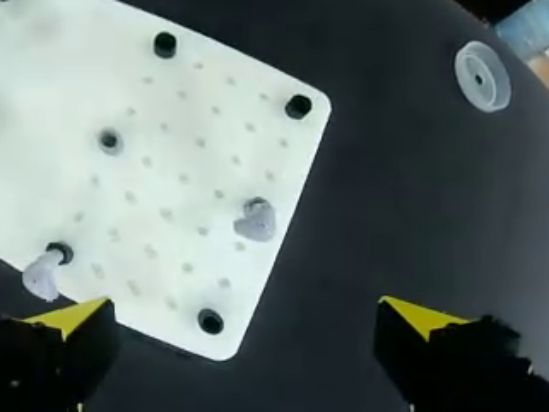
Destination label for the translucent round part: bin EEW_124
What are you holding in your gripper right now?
Nothing, the gripper is open
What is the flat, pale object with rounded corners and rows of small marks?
A white board
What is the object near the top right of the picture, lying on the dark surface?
A round, translucent plastic cap or dish
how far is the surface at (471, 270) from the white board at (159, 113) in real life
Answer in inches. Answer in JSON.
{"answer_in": 9.2}
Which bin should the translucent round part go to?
It should go to bin EEW_124.
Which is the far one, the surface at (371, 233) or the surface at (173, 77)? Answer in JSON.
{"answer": "surface at (371, 233)"}
